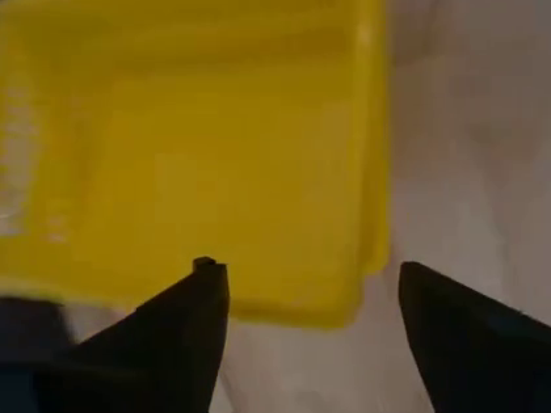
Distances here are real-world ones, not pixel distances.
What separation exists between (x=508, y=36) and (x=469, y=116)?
35 millimetres

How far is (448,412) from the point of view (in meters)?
0.08

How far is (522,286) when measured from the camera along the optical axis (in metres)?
0.20

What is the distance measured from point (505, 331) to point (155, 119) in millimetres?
178

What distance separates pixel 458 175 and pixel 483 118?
2.8cm

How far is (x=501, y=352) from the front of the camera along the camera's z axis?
0.215ft

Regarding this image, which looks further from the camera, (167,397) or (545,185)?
(545,185)

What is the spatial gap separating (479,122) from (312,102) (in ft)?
0.25

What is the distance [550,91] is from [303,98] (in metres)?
0.10

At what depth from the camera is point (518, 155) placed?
0.19 metres

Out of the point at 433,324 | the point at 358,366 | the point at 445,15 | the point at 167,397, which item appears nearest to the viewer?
the point at 167,397

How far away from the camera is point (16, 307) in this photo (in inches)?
13.97

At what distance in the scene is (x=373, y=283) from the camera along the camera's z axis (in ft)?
0.77

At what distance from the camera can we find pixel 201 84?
0.20 metres

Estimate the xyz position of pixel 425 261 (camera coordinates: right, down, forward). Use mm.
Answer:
(78, 29, 218)

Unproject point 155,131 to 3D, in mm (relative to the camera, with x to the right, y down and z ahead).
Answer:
(-57, -36, 204)

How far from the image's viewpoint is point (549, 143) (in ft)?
0.59

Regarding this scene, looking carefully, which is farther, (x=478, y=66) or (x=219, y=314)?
(x=478, y=66)

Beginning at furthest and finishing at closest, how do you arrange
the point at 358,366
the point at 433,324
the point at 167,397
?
1. the point at 358,366
2. the point at 433,324
3. the point at 167,397

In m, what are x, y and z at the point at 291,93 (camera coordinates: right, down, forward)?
(0.007, -0.049, 0.186)

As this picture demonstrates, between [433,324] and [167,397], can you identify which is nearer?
[167,397]

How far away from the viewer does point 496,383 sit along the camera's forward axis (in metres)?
0.07
